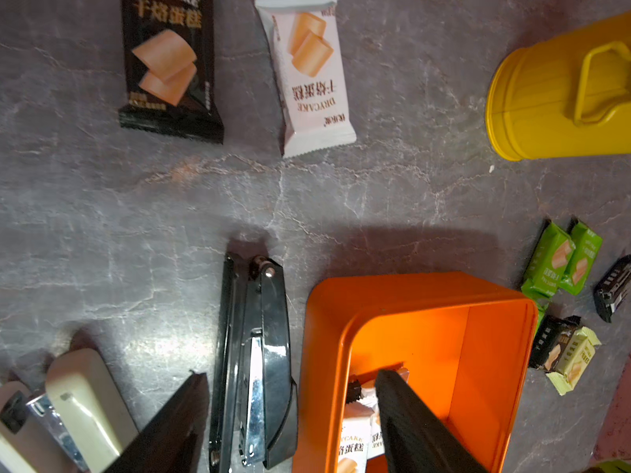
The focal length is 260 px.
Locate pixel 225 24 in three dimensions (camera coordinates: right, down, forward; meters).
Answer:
(-0.054, -0.117, 0.152)

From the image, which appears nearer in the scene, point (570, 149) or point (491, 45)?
point (570, 149)

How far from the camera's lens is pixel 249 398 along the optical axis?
0.17 m

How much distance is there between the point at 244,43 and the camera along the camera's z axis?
0.16 m

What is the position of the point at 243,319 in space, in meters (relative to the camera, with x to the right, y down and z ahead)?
(-0.043, 0.046, 0.155)

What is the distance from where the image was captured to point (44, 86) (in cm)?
12.1

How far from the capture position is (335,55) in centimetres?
16.9

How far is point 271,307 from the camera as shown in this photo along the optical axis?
167mm

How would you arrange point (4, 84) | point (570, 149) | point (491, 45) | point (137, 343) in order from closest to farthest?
point (4, 84) < point (137, 343) < point (570, 149) < point (491, 45)

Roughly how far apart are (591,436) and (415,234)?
1.829 feet

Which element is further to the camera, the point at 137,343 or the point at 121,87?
the point at 137,343

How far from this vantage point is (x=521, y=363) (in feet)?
0.81

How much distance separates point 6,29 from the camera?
11.2 cm

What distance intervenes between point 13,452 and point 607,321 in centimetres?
61.9

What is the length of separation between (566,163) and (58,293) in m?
0.47

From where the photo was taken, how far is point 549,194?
31.7 centimetres

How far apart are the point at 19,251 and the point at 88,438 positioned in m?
0.10

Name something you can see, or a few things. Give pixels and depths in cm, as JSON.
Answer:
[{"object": "black-wrapped packet", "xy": [171, 68], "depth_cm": 13.1}, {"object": "white packet", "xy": [307, 77], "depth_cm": 16.4}]
